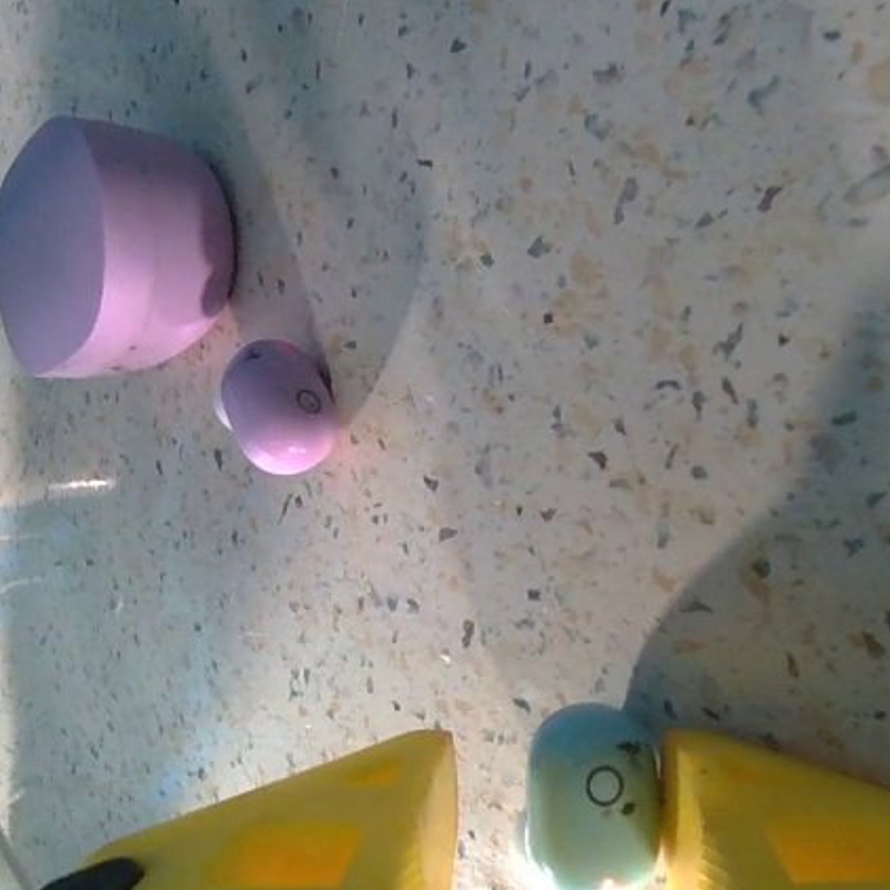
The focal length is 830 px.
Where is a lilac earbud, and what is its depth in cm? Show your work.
Position in the image: (277, 405)
Endpoints: (241, 352), (319, 461)
Apparent span = sqrt((319 - 241)^2 + (461 - 352)^2) = 134 px
Physical span: about 2.0 cm
Distance = focal length * physical span / apparent span = 830 * 2.0 / 134 = 12.4 cm
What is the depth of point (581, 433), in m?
0.099
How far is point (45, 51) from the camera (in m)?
0.197
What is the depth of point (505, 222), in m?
0.103
